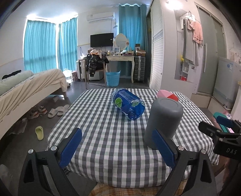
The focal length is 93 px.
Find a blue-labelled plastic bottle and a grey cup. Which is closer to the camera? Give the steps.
Blue-labelled plastic bottle: at (128, 103), depth: about 25.2 cm
Grey cup: at (163, 120), depth: about 14.5 cm
Compare the depths: 14.5 < 25.2
Closer: grey cup
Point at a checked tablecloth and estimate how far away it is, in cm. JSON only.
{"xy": [105, 120], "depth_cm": 27.4}
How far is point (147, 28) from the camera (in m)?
1.84
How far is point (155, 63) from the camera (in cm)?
148.3
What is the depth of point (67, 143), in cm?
7.3
